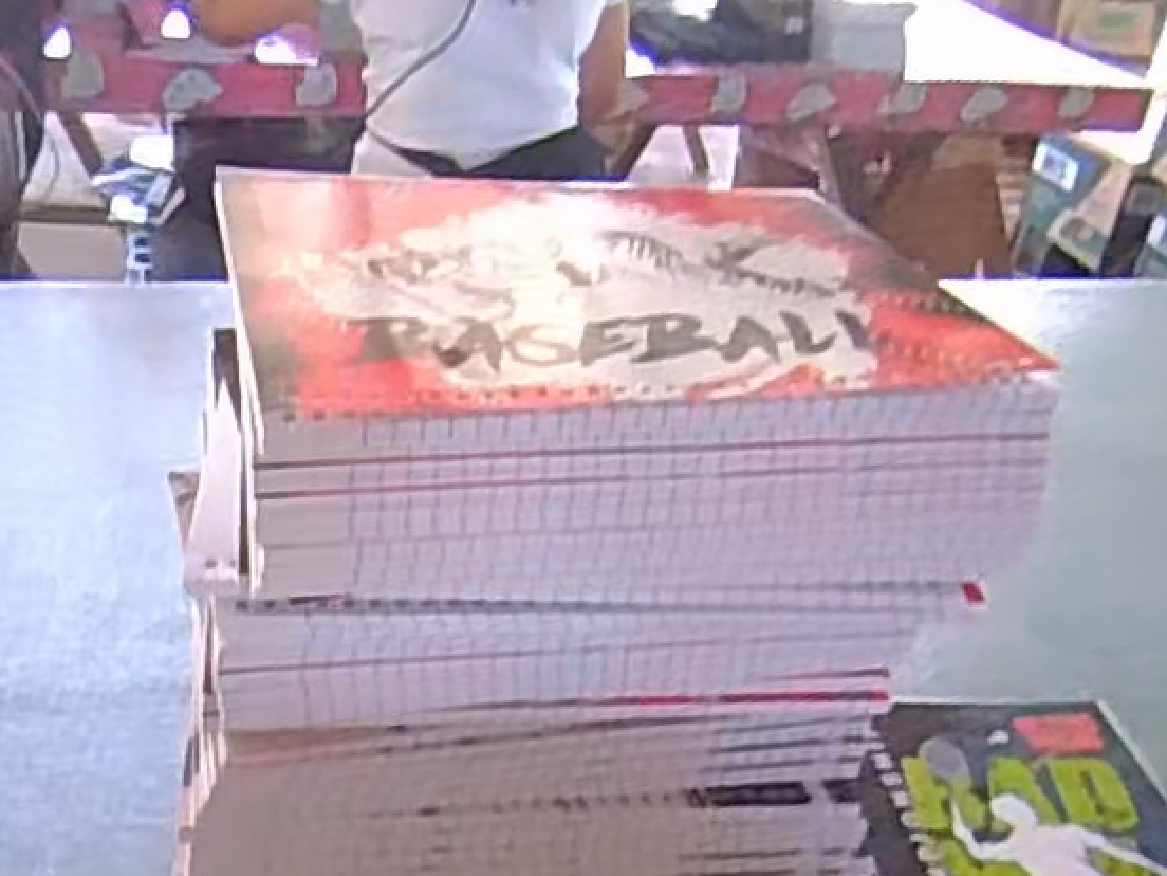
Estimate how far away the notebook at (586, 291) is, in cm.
37.9
